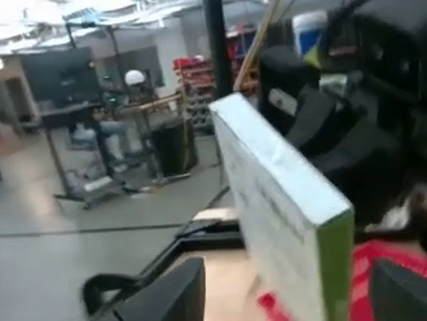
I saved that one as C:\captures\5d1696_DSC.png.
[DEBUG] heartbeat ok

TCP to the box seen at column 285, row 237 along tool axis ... 5.0cm
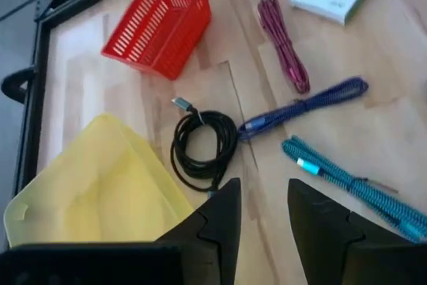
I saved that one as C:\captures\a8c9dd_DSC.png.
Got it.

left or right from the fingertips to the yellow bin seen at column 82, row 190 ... left
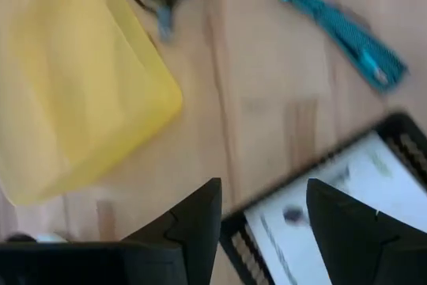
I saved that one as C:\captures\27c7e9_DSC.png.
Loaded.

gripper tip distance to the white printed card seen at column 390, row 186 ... 10.0cm
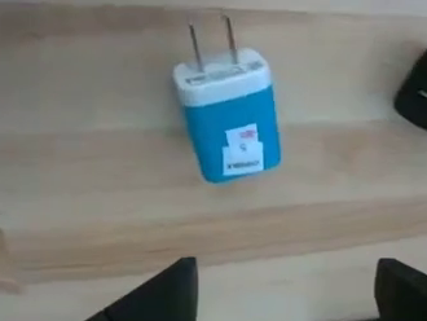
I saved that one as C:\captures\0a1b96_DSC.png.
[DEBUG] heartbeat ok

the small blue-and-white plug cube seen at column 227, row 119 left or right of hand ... left
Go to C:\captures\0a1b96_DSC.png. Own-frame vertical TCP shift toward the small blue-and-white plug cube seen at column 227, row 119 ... up
